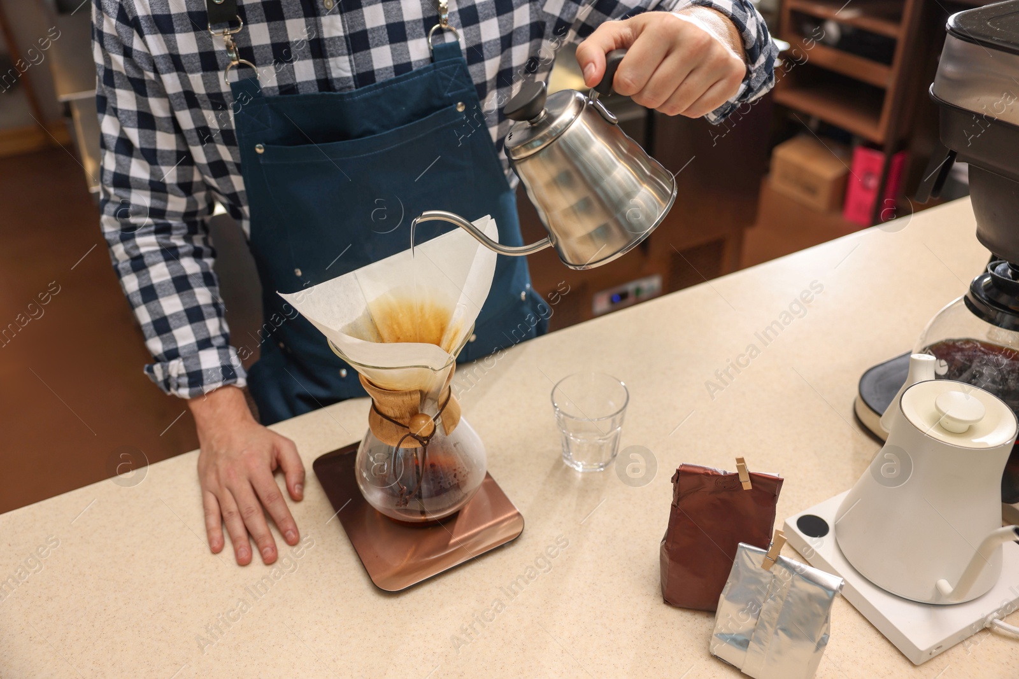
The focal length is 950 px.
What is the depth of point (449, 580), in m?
0.825
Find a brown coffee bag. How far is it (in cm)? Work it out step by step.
Position in the image: (712, 531)
Endpoints: (672, 604), (750, 471)
Size in pixels = √((750 − 672)² + (604 − 471)²) = 154 px
Real size ≈ 12.0 cm
Depth = focal length × real size / size in pixels = 950 × 12.0 / 154 = 74.0 cm
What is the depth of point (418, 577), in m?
0.814
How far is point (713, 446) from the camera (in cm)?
93.7
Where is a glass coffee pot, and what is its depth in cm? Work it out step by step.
Position in the image: (418, 444)
Endpoints: (402, 366), (432, 519)
Size in pixels = √((432 − 402)² + (519 − 366)²) = 156 px
Real size ≈ 13.4 cm
Depth = focal length × real size / size in pixels = 950 × 13.4 / 156 = 81.6 cm
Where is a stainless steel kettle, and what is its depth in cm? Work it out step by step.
Position in the image: (579, 176)
Endpoints: (524, 84), (626, 251)
Size in pixels = √((626 − 524)² + (251 − 84)²) = 196 px
Real size ≈ 14.9 cm
Depth = focal length × real size / size in pixels = 950 × 14.9 / 196 = 72.2 cm
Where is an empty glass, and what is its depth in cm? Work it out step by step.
Position in the image: (590, 419)
Endpoints: (589, 470), (590, 373)
Size in pixels = √((590 − 589)² + (470 − 373)²) = 97 px
Real size ≈ 9.6 cm
Depth = focal length × real size / size in pixels = 950 × 9.6 / 97 = 94.0 cm
